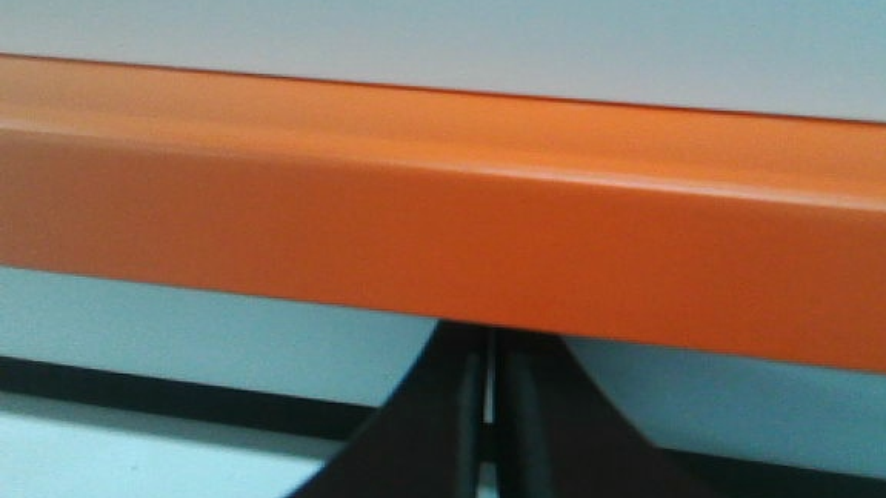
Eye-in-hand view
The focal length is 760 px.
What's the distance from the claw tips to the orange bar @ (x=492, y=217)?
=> From the end effector fingertips to the orange bar @ (x=492, y=217) it is 4.2 cm.
